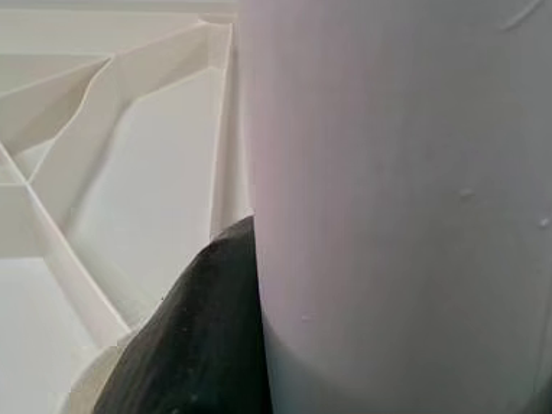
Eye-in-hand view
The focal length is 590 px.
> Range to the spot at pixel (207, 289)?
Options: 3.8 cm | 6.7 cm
6.7 cm
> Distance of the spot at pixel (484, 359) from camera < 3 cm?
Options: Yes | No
No
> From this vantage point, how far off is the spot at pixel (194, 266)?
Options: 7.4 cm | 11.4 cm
7.4 cm
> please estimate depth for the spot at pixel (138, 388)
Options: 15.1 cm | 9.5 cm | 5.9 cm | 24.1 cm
5.9 cm
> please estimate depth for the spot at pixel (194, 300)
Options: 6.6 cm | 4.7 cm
6.6 cm
